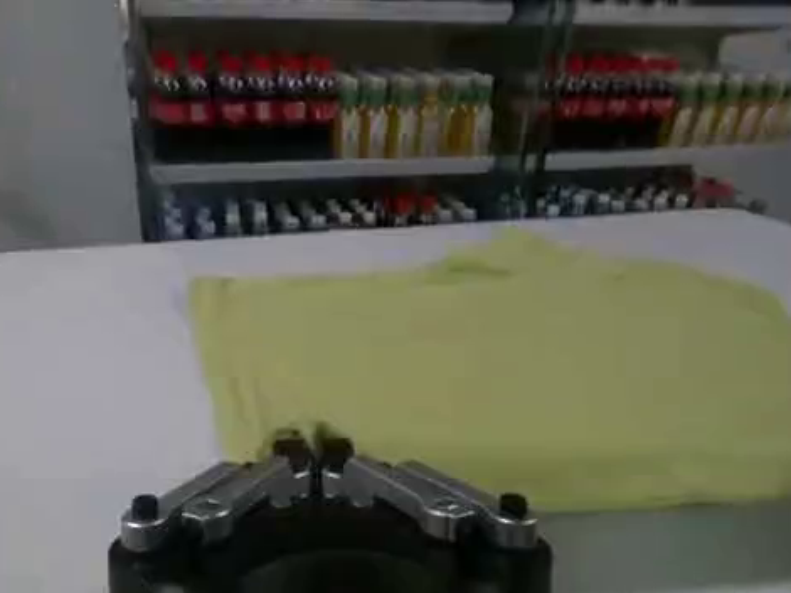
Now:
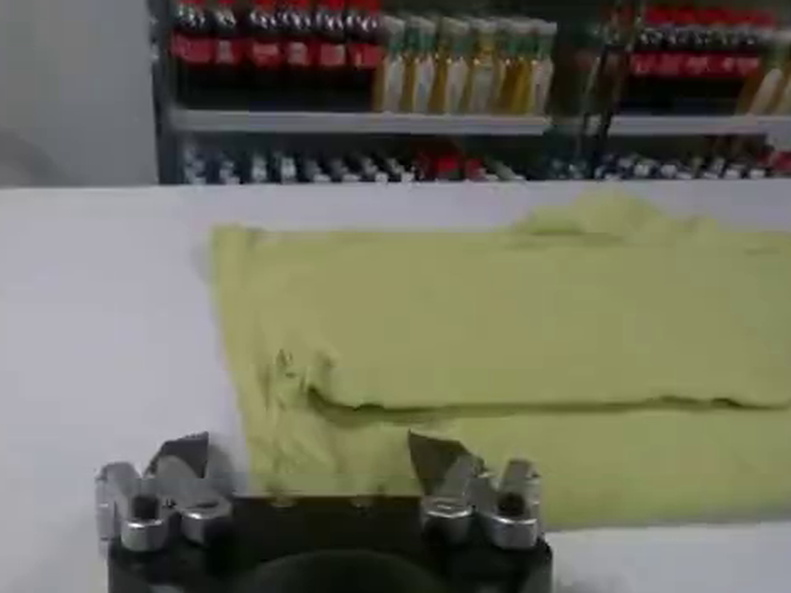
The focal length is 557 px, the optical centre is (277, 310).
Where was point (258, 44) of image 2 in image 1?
[227, 105]
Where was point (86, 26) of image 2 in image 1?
[68, 89]
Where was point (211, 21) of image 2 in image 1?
[184, 86]
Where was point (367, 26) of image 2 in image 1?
[324, 84]
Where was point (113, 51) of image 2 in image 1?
[93, 110]
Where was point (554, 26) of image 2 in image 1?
[490, 77]
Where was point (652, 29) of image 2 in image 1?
[576, 78]
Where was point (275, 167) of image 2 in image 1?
[247, 212]
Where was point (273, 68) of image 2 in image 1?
[241, 125]
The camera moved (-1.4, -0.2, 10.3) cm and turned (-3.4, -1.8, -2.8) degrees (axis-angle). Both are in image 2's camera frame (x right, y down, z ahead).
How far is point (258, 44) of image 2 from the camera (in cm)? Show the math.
In image 1: (227, 105)
Lens distortion: small
With the camera's turn undone = (227, 105) rotated by (3.4, 1.8, 2.8) degrees = (255, 65)
Disparity in y = 65 - 44 = 21 px
Pixels from centre = 65 - 310 = -245 px
Depth = (focal length * move down - pixels from centre * move ahead) / disparity = (557 * (-0.2) - (-245) * 10.3) / 21 = (-111.4 - (-2523.5)) / 21 = 2412.1 / 21 = 114.9 cm
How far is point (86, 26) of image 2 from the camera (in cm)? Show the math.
In image 1: (68, 89)
Lens distortion: small
With the camera's turn undone = (68, 89) rotated by (3.4, 1.8, 2.8) degrees = (95, 43)
Disparity in y = 43 - 26 = 17 px
Pixels from centre = 43 - 310 = -267 px
Depth = (focal length * move down - pixels from centre * move ahead) / disparity = (557 * (-0.2) - (-267) * 10.3) / 17 = (-111.4 - (-2750.1)) / 17 = 2638.7 / 17 = 155.2 cm
